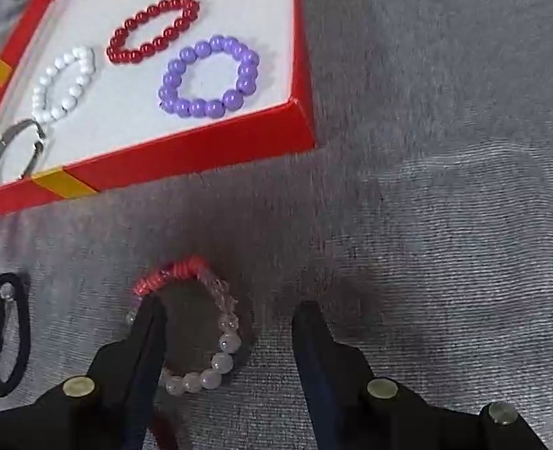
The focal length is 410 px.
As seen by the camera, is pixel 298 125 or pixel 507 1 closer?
pixel 298 125

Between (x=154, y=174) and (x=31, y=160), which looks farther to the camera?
(x=31, y=160)

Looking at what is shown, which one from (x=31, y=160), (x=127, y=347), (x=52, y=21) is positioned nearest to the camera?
(x=127, y=347)

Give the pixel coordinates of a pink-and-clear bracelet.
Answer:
(201, 326)

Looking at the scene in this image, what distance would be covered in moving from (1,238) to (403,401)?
24.2 cm

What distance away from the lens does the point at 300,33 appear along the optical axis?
0.564 feet

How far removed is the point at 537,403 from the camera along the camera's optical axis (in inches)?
4.24

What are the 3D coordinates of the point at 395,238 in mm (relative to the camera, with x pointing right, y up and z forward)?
(43, -5, 146)

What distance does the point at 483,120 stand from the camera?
6.06 inches

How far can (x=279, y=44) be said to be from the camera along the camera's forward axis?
0.659ft

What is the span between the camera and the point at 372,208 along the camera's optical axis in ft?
0.502

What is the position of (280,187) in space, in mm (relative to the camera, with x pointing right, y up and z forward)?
(2, 15, 169)

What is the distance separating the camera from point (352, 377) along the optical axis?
0.088 metres

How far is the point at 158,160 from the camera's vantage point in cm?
17.4

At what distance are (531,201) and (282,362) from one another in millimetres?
109

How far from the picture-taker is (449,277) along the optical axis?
134 mm

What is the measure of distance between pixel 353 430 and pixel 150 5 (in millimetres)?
277

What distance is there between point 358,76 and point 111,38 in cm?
17.2

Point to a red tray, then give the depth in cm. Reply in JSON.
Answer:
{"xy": [137, 165], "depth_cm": 17.8}
